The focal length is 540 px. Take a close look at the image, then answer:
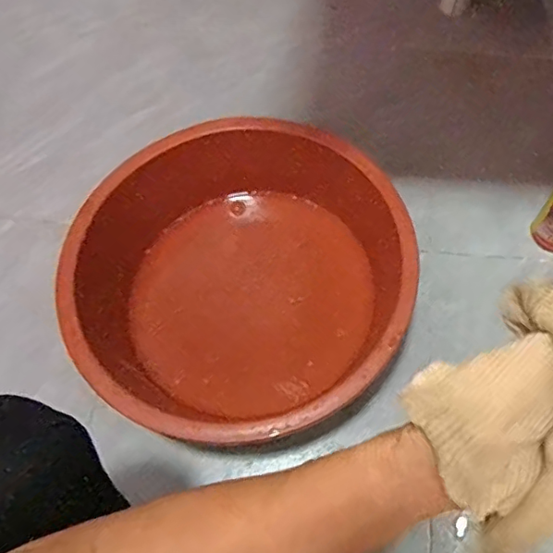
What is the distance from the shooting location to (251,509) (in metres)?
0.306

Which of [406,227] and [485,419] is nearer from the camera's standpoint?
[485,419]

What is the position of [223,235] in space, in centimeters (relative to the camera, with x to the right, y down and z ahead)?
(-6.8, -5.8, 73.8)

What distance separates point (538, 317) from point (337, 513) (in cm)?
15.4

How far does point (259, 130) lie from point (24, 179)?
0.370 metres

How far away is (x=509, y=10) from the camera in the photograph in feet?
2.755

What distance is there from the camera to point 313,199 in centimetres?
74.4

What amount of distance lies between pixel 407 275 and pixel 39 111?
664 mm

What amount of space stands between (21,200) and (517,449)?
749mm

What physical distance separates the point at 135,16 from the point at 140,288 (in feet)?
1.825

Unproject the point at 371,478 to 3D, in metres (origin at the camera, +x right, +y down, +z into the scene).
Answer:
(0.053, 0.109, 0.297)

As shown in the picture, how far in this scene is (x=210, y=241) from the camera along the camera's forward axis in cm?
73.5

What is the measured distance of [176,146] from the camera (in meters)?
0.676

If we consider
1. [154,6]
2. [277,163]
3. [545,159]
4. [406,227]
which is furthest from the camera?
[154,6]

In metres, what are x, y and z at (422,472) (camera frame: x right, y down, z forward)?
(0.080, 0.105, 0.292)

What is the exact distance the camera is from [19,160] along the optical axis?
859 mm

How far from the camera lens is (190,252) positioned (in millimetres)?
733

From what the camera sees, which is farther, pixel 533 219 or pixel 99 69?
pixel 99 69

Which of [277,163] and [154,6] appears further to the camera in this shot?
[154,6]

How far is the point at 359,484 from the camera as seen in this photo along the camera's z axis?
29.8cm

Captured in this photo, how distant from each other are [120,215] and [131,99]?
31.3cm

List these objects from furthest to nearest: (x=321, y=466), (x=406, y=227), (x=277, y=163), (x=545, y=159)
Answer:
1. (x=545, y=159)
2. (x=277, y=163)
3. (x=406, y=227)
4. (x=321, y=466)

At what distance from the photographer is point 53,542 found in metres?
0.312
